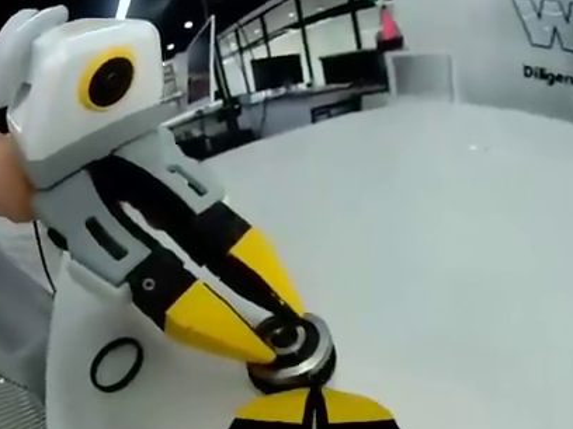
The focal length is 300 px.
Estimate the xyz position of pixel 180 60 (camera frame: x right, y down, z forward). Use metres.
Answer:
(-1.823, -2.616, 4.324)

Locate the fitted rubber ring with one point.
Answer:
[277,375]

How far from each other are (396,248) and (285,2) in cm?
462.1

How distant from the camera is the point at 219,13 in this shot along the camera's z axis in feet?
12.994

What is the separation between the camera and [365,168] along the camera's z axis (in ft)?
1.223

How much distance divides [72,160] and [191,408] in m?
0.127

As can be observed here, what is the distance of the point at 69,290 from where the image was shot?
0.838ft

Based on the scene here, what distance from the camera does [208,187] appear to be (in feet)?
0.480

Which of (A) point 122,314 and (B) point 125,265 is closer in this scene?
(B) point 125,265

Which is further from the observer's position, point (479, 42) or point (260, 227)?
point (479, 42)

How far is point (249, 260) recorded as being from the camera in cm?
13.2

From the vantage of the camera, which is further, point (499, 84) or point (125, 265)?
point (499, 84)

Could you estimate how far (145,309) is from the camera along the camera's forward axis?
4.12 inches

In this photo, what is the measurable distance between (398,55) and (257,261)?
5.823 ft

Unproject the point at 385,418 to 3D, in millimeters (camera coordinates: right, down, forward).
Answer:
(29, 61, 70)

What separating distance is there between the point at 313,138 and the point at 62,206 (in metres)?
0.549

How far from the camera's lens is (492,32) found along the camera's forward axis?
5.131 feet

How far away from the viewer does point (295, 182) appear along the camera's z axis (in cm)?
37.4
